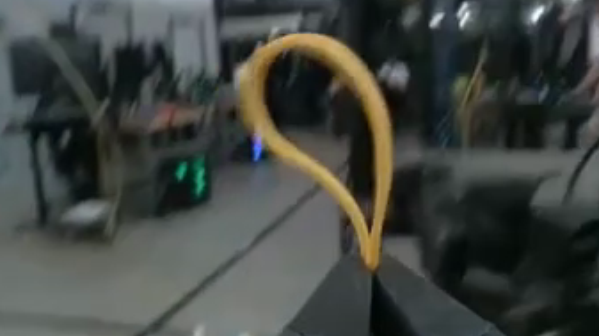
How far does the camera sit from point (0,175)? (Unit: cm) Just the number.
513.1
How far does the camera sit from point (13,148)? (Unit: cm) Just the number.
502.5
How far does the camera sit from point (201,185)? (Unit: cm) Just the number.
507.5
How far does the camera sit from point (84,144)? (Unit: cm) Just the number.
464.3
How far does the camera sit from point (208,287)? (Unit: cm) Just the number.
334.9
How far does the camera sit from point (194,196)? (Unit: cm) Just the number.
506.0
